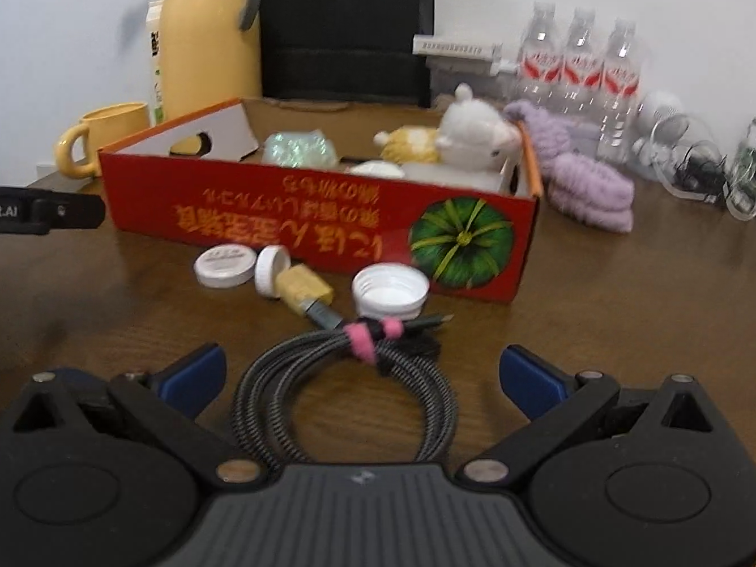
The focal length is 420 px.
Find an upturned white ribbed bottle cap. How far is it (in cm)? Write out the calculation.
Pixel: (391, 290)
Edge pixels: (351, 290), (428, 292)
Size in the image = √((428 - 351)² + (292 - 290)²) = 77 px
Actual size ≈ 4.2 cm
Depth = focal length · actual size / size in the image = 420 · 4.2 / 77 = 22.9 cm
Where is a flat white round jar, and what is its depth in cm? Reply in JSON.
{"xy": [225, 265], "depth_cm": 26.0}
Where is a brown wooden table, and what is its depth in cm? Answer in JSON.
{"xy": [619, 304], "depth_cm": 24.6}
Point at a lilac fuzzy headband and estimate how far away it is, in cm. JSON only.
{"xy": [579, 179], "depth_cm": 34.3}
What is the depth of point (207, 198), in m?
0.27
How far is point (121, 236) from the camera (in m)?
0.31
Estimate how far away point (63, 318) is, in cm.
21.5
